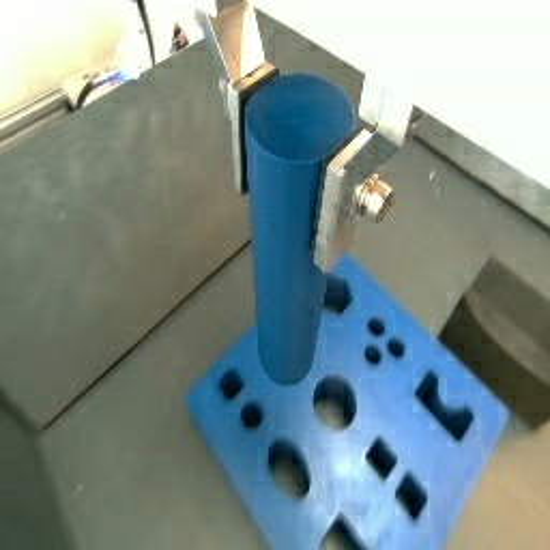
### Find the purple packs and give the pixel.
I can't see the purple packs here.

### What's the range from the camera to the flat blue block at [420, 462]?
The flat blue block at [420, 462] sits about 30.6 centimetres away.

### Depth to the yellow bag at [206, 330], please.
I can't spot any yellow bag.

